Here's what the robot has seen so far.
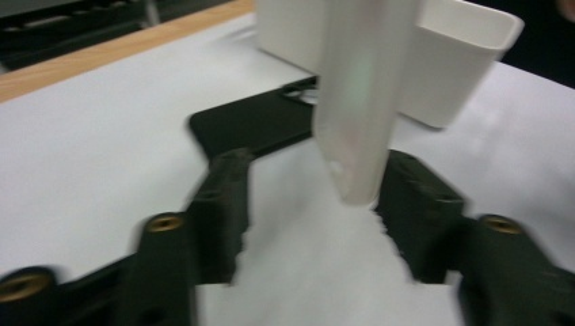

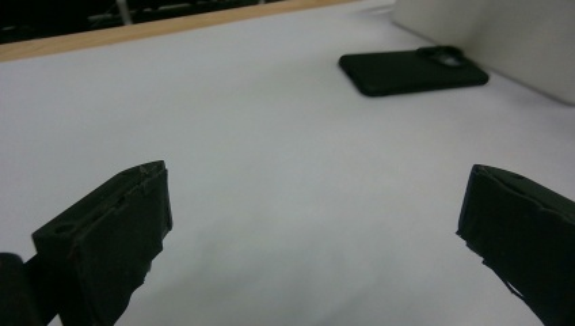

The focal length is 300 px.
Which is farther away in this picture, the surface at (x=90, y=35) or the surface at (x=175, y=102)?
the surface at (x=90, y=35)

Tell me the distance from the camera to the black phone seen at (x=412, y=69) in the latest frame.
about 0.329 m

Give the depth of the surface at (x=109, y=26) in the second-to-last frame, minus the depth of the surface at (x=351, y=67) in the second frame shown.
1.409 m

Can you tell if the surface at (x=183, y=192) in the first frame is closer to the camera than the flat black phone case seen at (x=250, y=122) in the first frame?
yes

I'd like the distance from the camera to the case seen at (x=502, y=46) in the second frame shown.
about 0.340 m

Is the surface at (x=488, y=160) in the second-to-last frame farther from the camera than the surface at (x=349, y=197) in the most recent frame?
yes

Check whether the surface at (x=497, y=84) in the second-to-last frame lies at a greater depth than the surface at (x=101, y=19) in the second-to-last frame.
no

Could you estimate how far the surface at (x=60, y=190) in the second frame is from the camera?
about 0.198 m

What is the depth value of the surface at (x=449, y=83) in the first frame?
about 0.267 m

